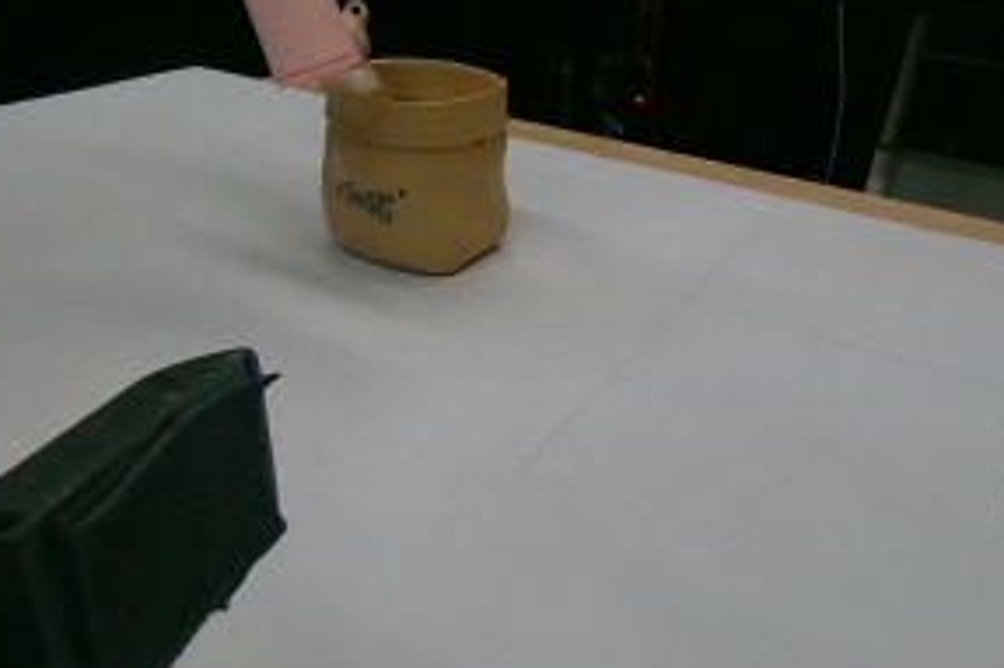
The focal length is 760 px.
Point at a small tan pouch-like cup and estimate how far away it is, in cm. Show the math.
Position in the image: (418, 134)
Edge pixels: (323, 166), (502, 166)
Span in pixels = 502 - 323 = 179 px
Real span ≈ 7.7 cm
Depth = focal length · real span / span in pixels = 760 · 7.7 / 179 = 32.7 cm
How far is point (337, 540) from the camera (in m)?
0.202
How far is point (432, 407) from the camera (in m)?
0.254
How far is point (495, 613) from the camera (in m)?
0.185
